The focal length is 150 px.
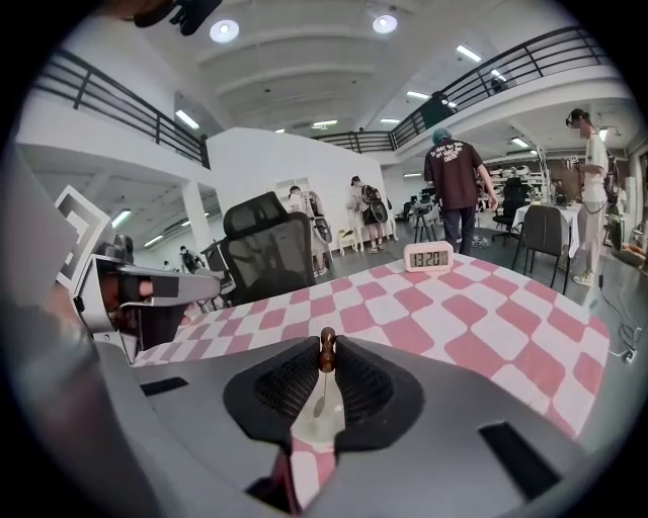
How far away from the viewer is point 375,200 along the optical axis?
8.990 feet

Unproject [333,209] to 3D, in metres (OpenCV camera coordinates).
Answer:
(0.154, -1.195, 3.480)

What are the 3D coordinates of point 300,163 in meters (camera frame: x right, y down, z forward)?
(-0.603, -2.196, 3.081)

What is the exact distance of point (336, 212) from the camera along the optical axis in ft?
11.517

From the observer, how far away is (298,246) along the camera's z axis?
31.23 inches

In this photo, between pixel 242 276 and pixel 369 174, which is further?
pixel 369 174

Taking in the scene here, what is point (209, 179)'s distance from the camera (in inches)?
106.74

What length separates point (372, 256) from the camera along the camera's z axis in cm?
310.3

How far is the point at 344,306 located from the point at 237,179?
3.798 m

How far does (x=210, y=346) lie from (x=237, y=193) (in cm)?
361.3

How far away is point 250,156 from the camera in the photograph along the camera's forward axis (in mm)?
2829

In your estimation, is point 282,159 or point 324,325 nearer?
point 324,325

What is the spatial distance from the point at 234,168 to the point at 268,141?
990 millimetres

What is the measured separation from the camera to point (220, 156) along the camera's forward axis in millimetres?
2698

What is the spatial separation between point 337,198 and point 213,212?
167.16 inches

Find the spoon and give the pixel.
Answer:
[327, 351]

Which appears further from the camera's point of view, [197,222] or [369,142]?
[369,142]

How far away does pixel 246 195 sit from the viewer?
3043mm
